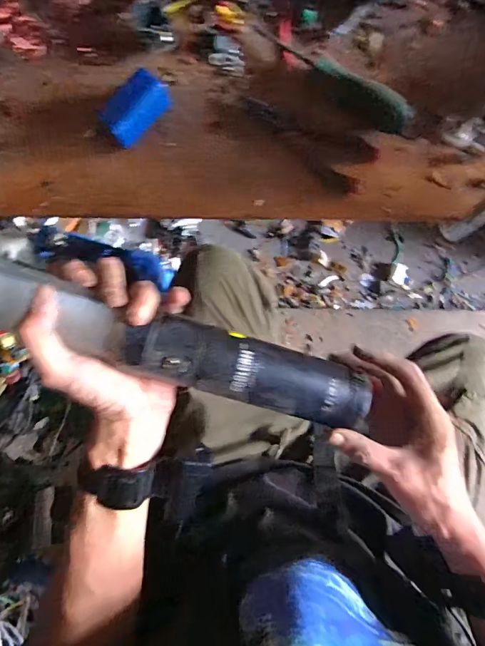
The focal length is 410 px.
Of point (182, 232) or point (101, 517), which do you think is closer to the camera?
point (101, 517)

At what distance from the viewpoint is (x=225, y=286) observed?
0.59 metres

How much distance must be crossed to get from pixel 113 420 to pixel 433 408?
24.6 centimetres

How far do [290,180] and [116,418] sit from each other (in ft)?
0.91

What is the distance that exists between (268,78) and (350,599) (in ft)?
1.61

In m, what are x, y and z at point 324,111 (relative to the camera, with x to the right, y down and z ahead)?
(0.081, -0.208, 0.408)

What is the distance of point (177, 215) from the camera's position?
44.6cm

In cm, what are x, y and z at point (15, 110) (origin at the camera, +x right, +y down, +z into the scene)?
(-25.3, -23.7, 46.1)

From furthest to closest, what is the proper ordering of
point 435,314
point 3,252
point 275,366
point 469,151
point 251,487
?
point 435,314
point 3,252
point 251,487
point 469,151
point 275,366

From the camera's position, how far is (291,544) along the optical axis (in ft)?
1.49

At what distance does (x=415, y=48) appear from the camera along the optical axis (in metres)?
0.43

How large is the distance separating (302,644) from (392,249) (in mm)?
1025

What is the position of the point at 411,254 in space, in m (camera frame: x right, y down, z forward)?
(0.456, -0.185, 1.114)

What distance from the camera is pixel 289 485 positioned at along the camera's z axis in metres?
0.50

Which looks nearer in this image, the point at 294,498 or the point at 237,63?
the point at 237,63

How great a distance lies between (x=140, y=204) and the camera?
453 millimetres

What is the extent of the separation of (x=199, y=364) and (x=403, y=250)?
38.07 inches

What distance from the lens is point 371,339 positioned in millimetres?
1098

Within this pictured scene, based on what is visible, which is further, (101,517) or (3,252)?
(3,252)

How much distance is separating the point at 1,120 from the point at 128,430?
385 millimetres

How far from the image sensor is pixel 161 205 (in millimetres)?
448

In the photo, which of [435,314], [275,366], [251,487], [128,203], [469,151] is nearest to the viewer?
[275,366]

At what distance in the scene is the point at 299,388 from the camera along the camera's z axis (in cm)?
31.2
